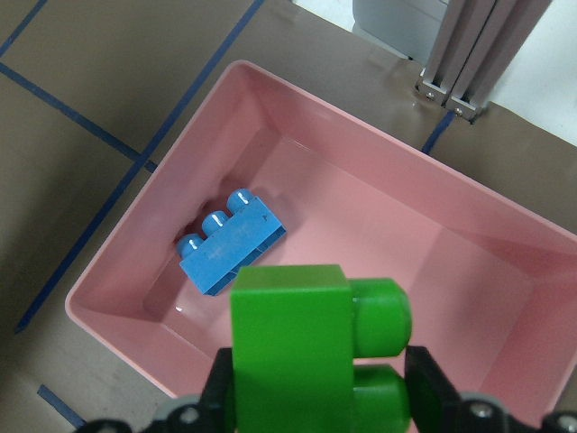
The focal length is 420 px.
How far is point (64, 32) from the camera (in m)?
0.49
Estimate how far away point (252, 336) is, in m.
0.13
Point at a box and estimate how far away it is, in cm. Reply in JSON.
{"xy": [363, 203], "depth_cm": 40.6}
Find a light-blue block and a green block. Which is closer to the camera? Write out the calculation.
Light-blue block: at (237, 239), depth ≈ 37.8 cm
Green block: at (303, 320), depth ≈ 12.7 cm
Depths: 12.7 < 37.8
Closer to the camera: green block
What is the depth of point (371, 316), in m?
0.14
